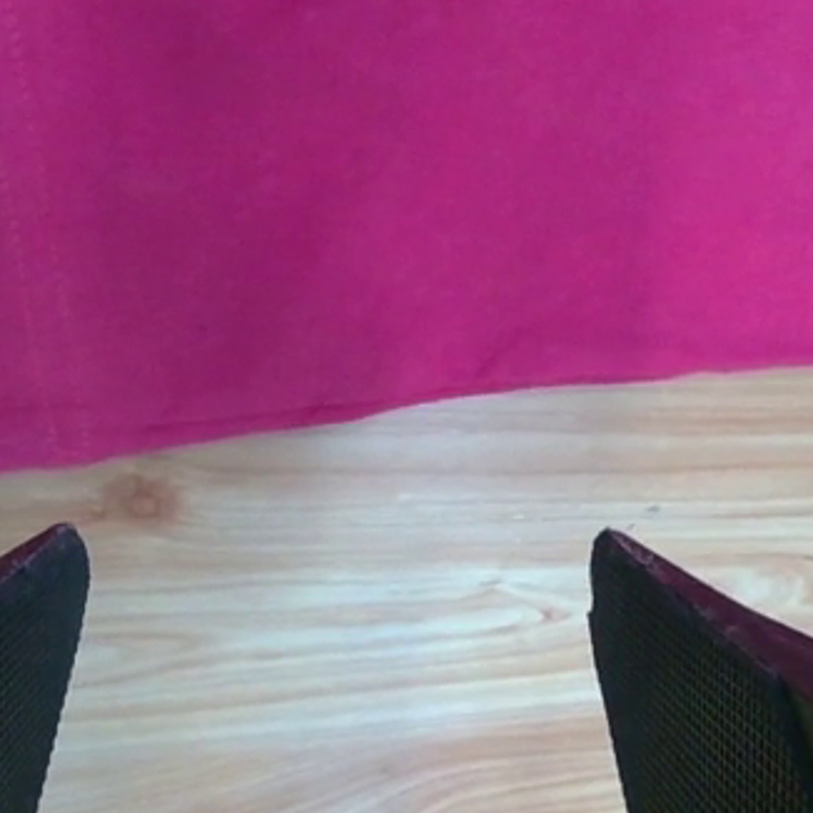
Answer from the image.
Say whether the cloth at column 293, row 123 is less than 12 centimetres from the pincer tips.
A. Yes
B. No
A

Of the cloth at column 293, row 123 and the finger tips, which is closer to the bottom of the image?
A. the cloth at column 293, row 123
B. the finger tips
B

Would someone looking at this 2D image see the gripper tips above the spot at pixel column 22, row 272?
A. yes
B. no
B

